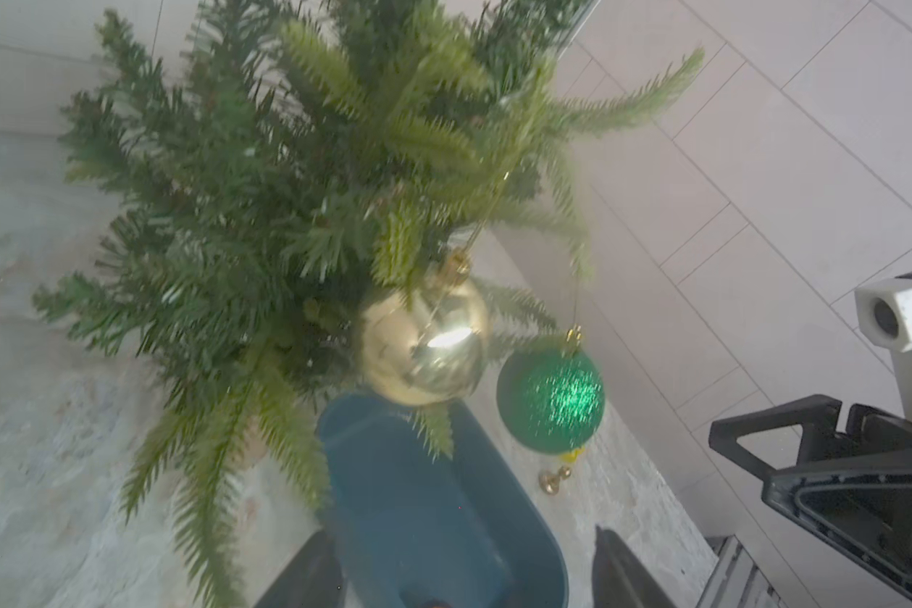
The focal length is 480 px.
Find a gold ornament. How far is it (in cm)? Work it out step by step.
Pixel: (422, 330)
Endpoints: (359, 367), (488, 312)
Size in the image = sqrt((488 - 359)^2 + (367 - 312)^2) = 140 px
Real size: about 5.6 cm
Depth = focal length * real size / size in the image = 480 * 5.6 / 140 = 19.2 cm
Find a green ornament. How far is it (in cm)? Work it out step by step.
Pixel: (547, 382)
Endpoints: (498, 401), (604, 401)
Size in the image = 604 - 498 = 106 px
Real size: about 5.5 cm
Depth = focal length * real size / size in the image = 480 * 5.5 / 106 = 24.9 cm
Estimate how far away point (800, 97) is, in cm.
61.5
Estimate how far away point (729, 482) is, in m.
0.71
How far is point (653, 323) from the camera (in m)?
0.76
